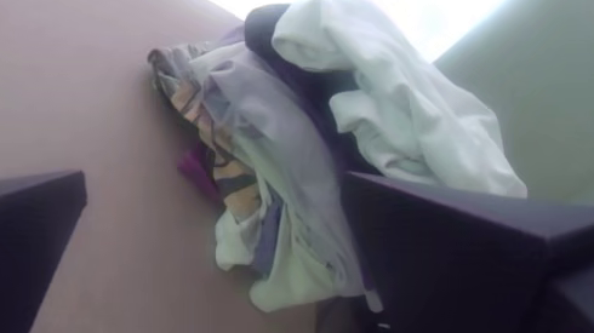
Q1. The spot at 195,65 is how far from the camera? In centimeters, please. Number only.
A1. 39.4

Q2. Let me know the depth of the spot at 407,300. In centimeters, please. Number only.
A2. 8.5

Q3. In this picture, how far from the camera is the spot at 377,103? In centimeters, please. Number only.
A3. 30.8

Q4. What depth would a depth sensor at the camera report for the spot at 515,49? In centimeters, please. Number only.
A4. 81.2

